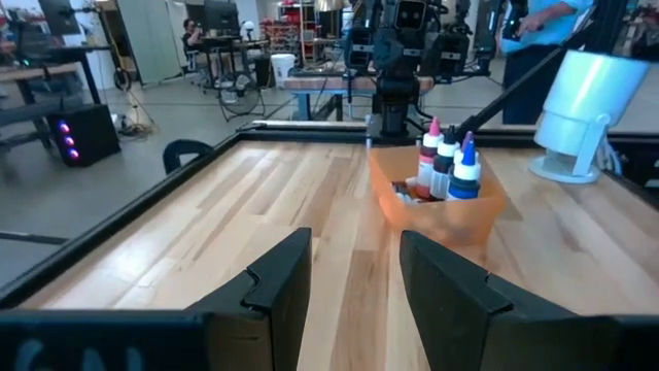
Q: How much farther forward along the tool axis is the bottle @ column 434, row 138 than the fingertips? Measure in centimetres. Digits only.
A: 37.6
Q: does the gripper need to shift right to line up with the bottle @ column 434, row 138
A: yes
